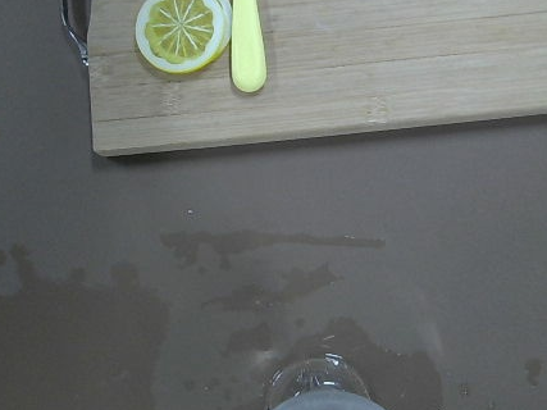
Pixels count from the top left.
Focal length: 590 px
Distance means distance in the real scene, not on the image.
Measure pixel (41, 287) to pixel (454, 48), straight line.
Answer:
31.4 cm
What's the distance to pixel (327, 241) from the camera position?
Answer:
39.0 cm
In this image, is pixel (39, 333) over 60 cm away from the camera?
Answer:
no
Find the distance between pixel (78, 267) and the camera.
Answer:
39.6 cm
